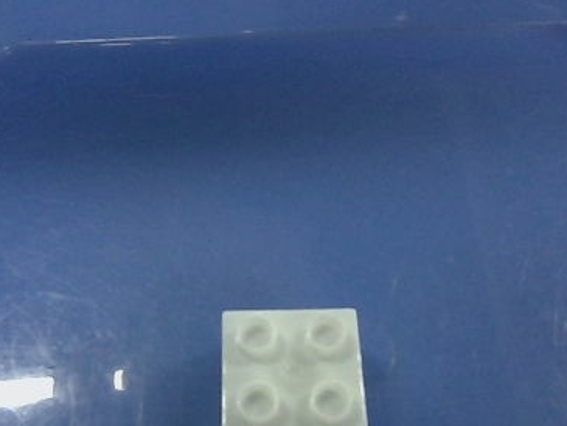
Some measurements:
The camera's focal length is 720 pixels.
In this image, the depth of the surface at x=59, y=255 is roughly 19.9 centimetres.
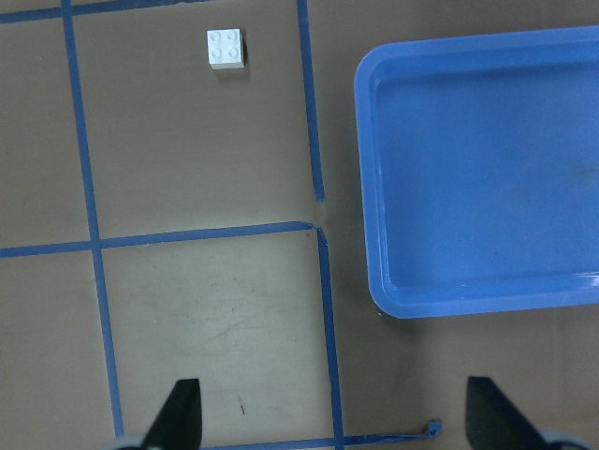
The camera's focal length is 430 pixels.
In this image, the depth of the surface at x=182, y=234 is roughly 45.9 centimetres.
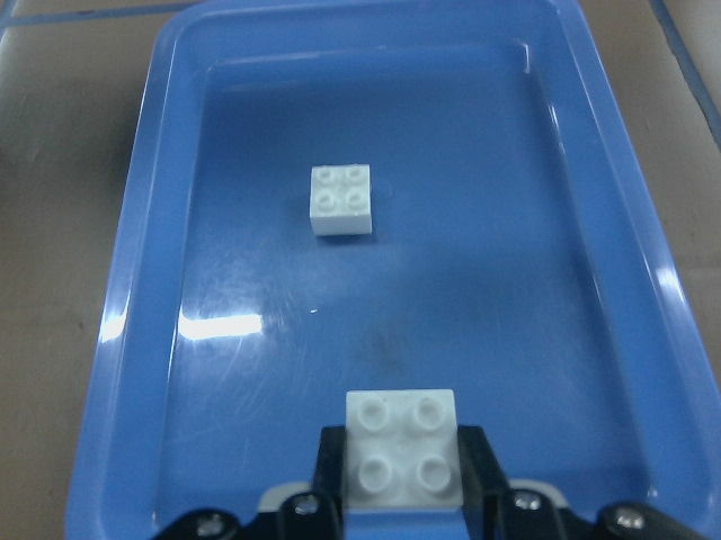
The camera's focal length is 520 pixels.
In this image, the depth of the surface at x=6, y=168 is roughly 32.7 centimetres.
